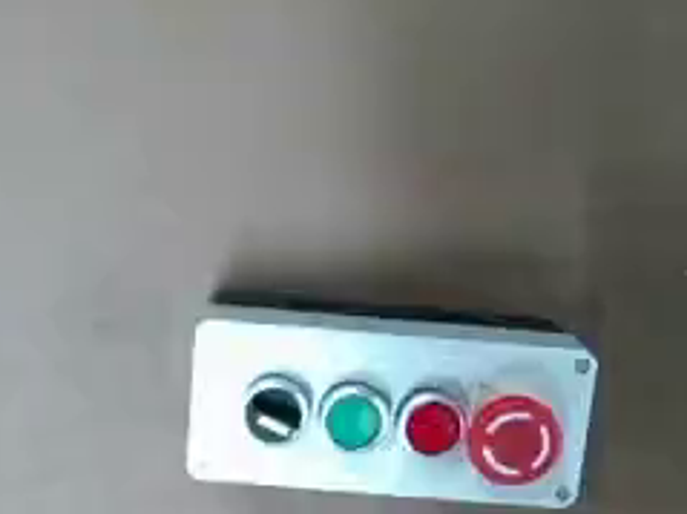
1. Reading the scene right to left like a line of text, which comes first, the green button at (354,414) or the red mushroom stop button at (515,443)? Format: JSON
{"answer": "the red mushroom stop button"}
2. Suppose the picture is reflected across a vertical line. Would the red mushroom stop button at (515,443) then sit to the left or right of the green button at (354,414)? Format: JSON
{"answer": "left"}
